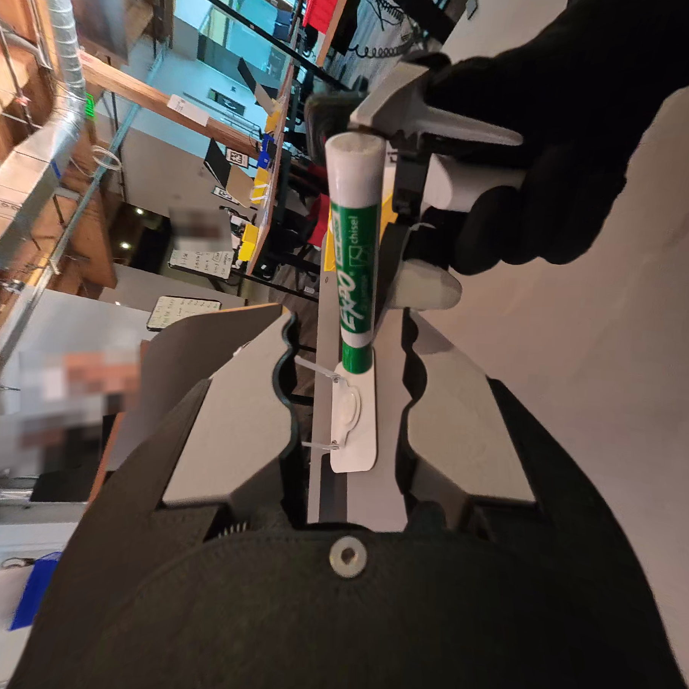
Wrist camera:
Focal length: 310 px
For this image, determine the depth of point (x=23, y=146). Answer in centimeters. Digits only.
303.8
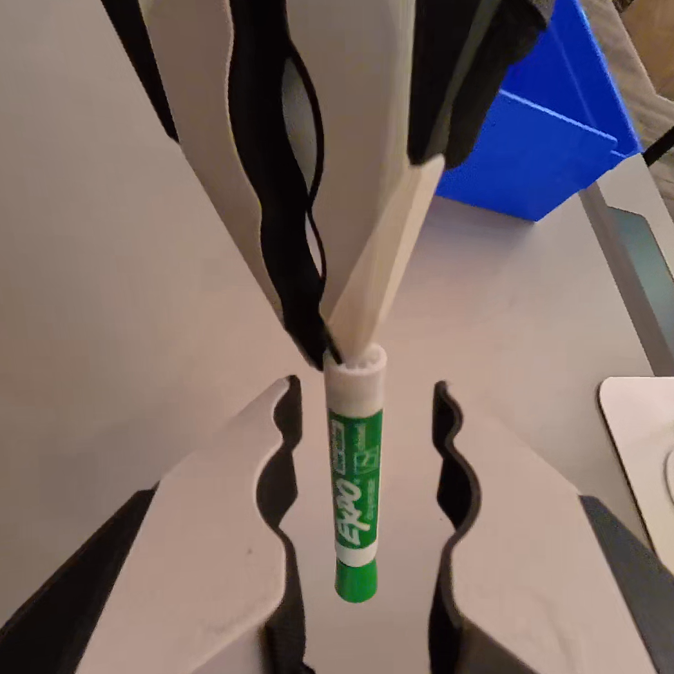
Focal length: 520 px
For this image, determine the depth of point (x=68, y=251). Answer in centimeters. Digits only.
29.3
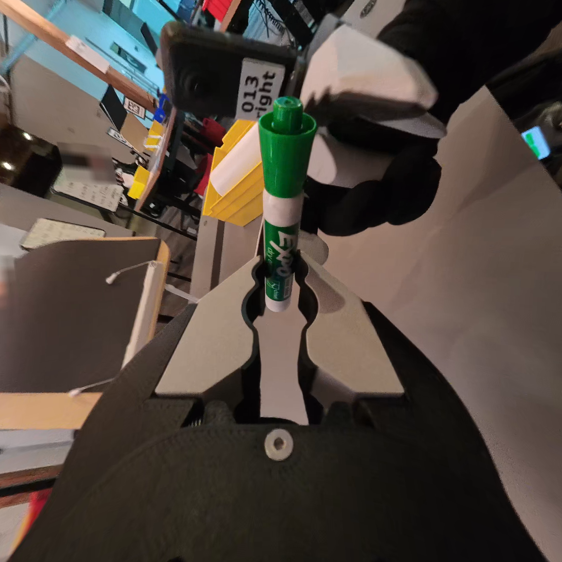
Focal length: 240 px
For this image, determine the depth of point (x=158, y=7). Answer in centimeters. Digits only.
475.1
